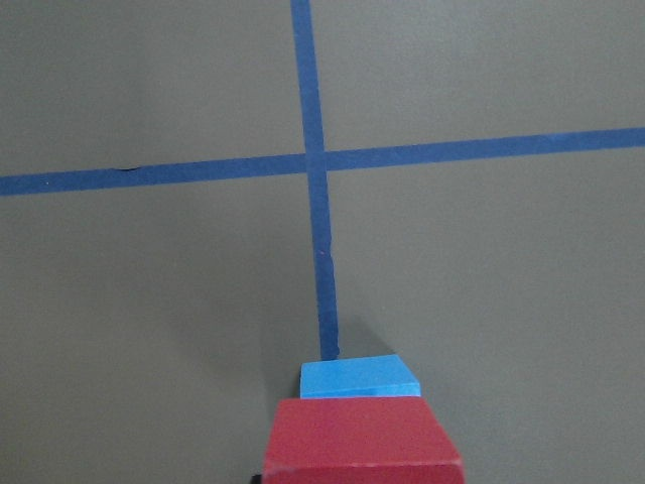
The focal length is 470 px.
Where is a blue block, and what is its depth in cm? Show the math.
Location: (341, 372)
Edges: (301, 377), (413, 375)
Span in the image = sqrt((413 - 301)^2 + (377 - 375)^2) = 112 px
Real span ≈ 5.1 cm
Depth = focal length * real span / span in the image = 470 * 5.1 / 112 = 21.4 cm
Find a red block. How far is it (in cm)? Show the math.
Location: (373, 439)
Edges: (269, 440), (448, 440)
Span in the image = 448 - 269 = 179 px
Real span ≈ 5.1 cm
Depth = focal length * real span / span in the image = 470 * 5.1 / 179 = 13.4 cm
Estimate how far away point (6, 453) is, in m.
0.24
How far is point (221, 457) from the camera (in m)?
0.24
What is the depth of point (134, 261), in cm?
23.9
